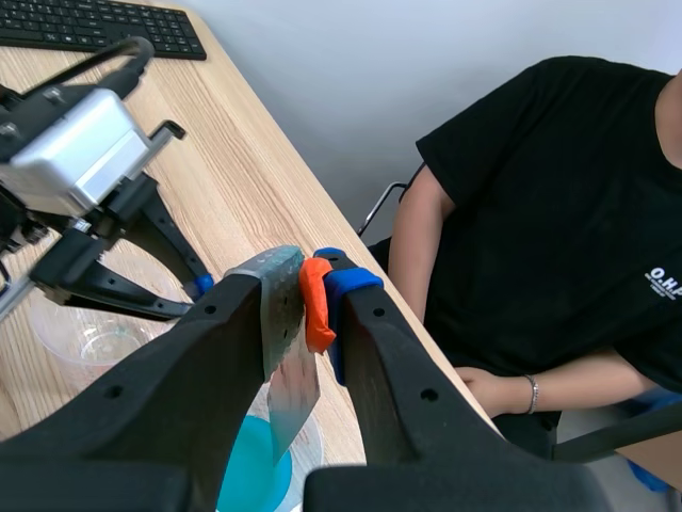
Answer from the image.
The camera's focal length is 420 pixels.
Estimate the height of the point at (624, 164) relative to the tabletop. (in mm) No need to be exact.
218 mm
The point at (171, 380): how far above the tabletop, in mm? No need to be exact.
319 mm
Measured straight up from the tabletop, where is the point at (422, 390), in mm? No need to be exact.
334 mm
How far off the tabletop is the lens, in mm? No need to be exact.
390 mm
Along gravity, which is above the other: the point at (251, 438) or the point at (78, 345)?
the point at (251, 438)
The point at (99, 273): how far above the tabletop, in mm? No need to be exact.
194 mm
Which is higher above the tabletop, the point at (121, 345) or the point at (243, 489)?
the point at (243, 489)
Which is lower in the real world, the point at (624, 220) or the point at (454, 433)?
the point at (624, 220)
